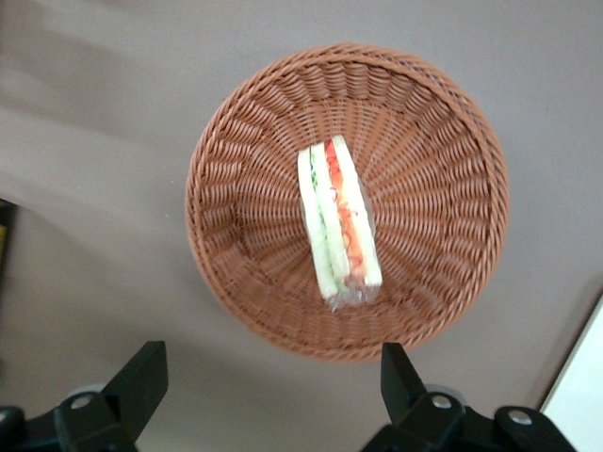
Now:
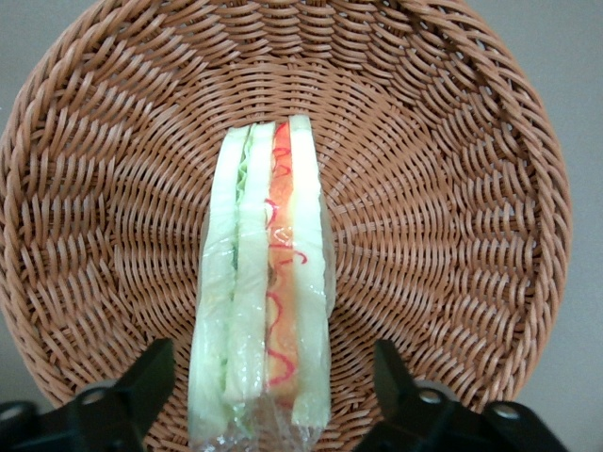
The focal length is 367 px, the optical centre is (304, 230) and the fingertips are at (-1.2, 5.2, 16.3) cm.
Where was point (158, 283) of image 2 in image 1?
[273, 248]
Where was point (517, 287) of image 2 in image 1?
[484, 207]
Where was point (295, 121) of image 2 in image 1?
[335, 139]
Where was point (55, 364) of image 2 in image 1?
[233, 299]
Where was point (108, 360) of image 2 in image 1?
[256, 295]
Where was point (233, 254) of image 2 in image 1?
[321, 218]
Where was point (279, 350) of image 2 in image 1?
[354, 254]
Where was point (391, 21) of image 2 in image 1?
[377, 74]
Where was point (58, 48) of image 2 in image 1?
[207, 132]
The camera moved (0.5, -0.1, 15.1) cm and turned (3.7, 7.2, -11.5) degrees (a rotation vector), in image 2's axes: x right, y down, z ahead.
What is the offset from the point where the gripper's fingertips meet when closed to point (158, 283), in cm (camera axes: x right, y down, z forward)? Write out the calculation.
Same point in image 1: (273, 248)
Lens distortion: small
Without the rotation = (273, 248) rotated by (-3.7, -7.2, 11.5) degrees = (220, 261)
Shift in x = 220 − 158 = 62 px
Pixels from centre = 220 − 304 = -84 px
Depth = (focal length × move right − pixels from centre × move ahead) ÷ shift = (367 × 0.5 − (-84) × 15.1) ÷ 62 = (183.5 − (-1268.4)) ÷ 62 = 1451.9 ÷ 62 = 23.4 cm
Right of the camera = (x − centre x) × depth ÷ focal length = (158 − 304) × 23.4 ÷ 367 = -9.3 cm
Down from the camera = (y − centre y) × depth ÷ focal length = (283 − 230) × 23.4 ÷ 367 = 3.4 cm
Offset = (right, down, depth) − fingertips = (-9.3, 3.4, 23.4) − (-1.2, 5.2, 16.3) = (-8.1, -1.8, 7.1) cm
Is that point where the fingertips would close? no
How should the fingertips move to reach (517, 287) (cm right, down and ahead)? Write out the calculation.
Same point in image 1: (484, 207)
Lens distortion: small
Without the rotation = (484, 207) rotated by (-3.7, -7.2, 11.5) degrees = (429, 261)
Shift in x = 429 − 517 = -88 px
Pixels from centre = 429 − 304 = 125 px
Depth = (focal length × move right − pixels from centre × move ahead) ÷ shift = (367 × 0.5 − 125 × 15.1) ÷ (-88) = (183.5 − 1887.5) ÷ (-88) = -1704 ÷ (-88) = 19.4 cm
Right of the camera = (x − centre x) × depth ÷ focal length = (517 − 304) × 19.4 ÷ 367 = 11.3 cm
Down from the camera = (y − centre y) × depth ÷ focal length = (287 − 230) × 19.4 ÷ 367 = 3.0 cm
Offset = (right, down, depth) − fingertips = (11.3, 3.0, 19.4) − (-1.2, 5.2, 16.3) = (12.5, -2.2, 3.1) cm
Is that point where the fingertips would close? no
